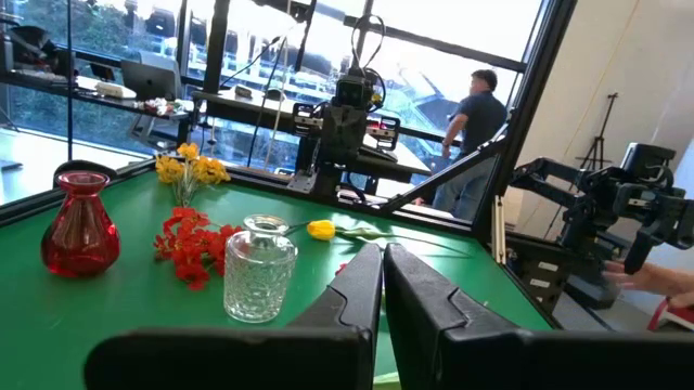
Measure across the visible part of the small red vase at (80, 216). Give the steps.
Physical size ≈ 10.9 cm
Edges: (80, 171), (80, 276)
Apparent size = 276 − 171 = 105 px
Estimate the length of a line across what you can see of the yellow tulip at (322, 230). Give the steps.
Physical size ≈ 4.7 cm
Edges: (307, 230), (335, 230)
Apparent size = 335 − 307 = 28 px
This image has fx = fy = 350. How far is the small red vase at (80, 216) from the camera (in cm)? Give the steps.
Distance from the camera = focal length × physical size ÷ apparent size = 350 × 10.9 ÷ 105 = 36.3 cm
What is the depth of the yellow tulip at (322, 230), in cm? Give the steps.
Distance from the camera = focal length × physical size ÷ apparent size = 350 × 4.7 ÷ 28 = 58.8 cm
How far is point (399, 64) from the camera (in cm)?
318.6
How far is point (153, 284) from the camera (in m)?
0.386
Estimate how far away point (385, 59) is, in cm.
316.3
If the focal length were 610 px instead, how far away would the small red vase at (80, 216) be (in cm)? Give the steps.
Distance from the camera = focal length × physical size ÷ apparent size = 610 × 10.9 ÷ 105 = 63.3 cm
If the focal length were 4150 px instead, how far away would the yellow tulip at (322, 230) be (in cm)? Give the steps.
Distance from the camera = focal length × physical size ÷ apparent size = 4150 × 4.7 ÷ 28 = 696.6 cm
